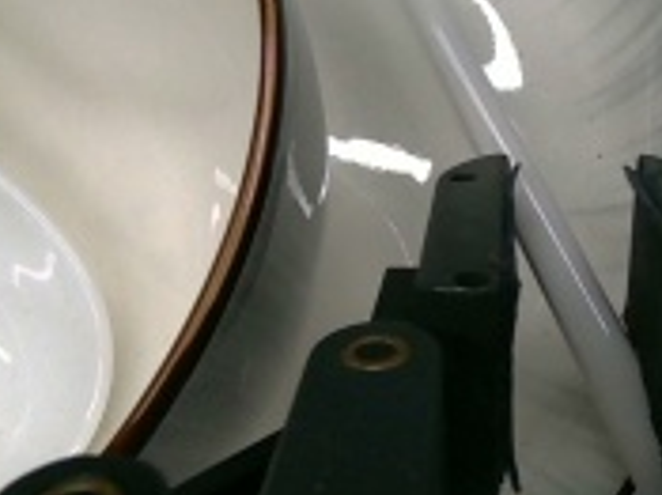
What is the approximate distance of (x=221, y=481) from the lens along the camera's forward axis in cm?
7.0

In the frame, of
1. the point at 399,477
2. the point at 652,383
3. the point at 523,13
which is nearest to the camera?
the point at 399,477

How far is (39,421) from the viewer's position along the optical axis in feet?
0.404

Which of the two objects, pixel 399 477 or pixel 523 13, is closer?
pixel 399 477

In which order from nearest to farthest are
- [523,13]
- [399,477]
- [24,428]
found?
[399,477] < [24,428] < [523,13]

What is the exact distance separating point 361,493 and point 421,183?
0.092m

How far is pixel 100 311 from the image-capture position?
12.6cm

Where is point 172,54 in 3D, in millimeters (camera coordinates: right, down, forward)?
(-24, -30, 131)

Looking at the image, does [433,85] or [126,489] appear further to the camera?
[433,85]

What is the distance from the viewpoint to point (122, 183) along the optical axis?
14.2 centimetres

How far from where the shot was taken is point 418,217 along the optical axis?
143 mm

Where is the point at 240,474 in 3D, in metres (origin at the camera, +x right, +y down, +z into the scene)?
(-0.007, 0.018, 0.071)

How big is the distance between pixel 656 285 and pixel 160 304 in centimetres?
7.8

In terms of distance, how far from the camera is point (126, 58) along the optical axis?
13.8 cm

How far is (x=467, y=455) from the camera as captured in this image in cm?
7.9

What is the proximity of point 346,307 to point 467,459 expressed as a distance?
0.064 metres

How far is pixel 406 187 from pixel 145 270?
45 millimetres

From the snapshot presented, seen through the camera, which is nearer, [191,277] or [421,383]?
[421,383]

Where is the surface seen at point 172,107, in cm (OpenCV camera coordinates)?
(-2.5, -2.3, 13.8)

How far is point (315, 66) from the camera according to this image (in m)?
0.154

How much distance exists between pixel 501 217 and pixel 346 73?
73mm

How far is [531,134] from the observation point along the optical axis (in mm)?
142
